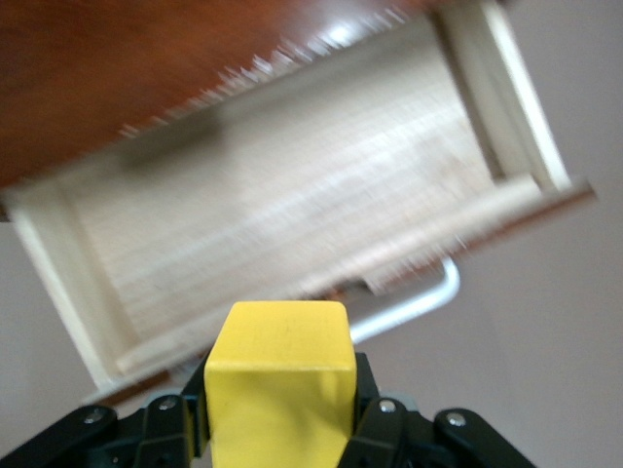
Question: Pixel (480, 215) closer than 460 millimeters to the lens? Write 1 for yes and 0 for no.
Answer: 1

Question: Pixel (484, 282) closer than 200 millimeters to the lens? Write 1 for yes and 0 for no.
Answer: 0

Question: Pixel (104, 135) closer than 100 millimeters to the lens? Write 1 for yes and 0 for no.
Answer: 0

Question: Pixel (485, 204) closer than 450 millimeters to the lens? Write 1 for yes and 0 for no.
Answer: 1

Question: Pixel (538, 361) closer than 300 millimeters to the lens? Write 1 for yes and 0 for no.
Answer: 0

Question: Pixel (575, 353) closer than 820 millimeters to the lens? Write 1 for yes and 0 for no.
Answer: 1

